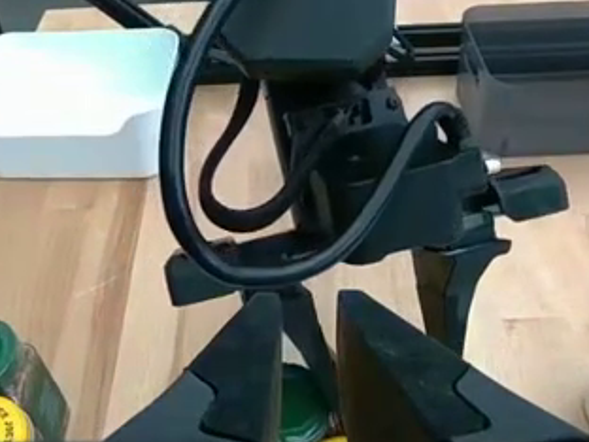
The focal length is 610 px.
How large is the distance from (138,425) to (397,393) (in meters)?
0.031

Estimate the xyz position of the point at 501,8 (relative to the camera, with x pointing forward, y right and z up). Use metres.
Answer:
(0.598, 0.196, 0.203)

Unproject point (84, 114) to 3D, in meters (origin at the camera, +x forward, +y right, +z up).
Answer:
(0.621, -0.220, 0.111)

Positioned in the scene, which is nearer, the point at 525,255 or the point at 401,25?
the point at 525,255

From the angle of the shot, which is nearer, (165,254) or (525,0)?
(165,254)

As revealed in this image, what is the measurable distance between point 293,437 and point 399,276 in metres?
0.222

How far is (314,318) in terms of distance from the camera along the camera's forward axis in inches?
10.86

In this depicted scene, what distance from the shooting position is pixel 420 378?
0.075 metres

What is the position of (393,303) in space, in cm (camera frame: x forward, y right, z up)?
(47.1, 7.3, -6.2)

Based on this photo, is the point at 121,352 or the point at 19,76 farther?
the point at 19,76

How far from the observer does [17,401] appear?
0.322 m

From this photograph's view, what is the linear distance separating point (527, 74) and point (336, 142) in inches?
17.63

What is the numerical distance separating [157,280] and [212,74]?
268mm

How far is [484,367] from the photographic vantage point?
0.435 metres

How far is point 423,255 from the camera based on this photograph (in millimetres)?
304

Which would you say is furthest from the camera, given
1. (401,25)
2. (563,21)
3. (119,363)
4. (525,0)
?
(525,0)

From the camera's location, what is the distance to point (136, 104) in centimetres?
62.8

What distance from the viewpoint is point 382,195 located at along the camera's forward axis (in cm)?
20.6

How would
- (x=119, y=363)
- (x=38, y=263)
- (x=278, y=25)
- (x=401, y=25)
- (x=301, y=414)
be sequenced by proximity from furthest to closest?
(x=401, y=25) → (x=38, y=263) → (x=119, y=363) → (x=301, y=414) → (x=278, y=25)

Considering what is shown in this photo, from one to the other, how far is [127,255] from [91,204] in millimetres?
75

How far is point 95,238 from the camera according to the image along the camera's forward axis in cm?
51.5

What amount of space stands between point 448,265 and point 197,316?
236mm

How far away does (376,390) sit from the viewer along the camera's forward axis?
0.082 meters
